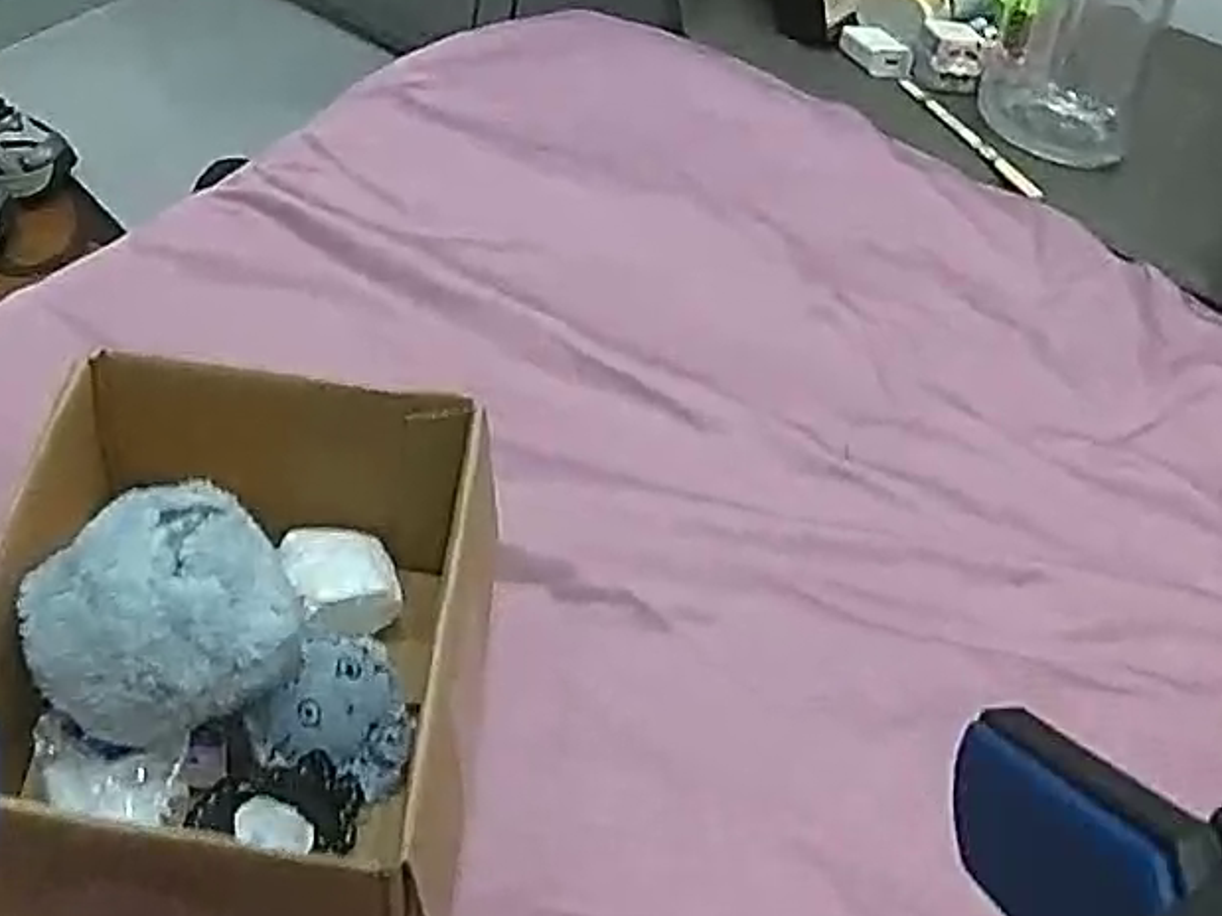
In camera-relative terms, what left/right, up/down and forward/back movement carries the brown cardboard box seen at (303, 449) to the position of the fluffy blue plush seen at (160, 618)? left: 3.2 cm, then down: 4.8 cm, then back: 11.2 cm
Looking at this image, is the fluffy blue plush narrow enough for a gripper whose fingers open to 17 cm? yes
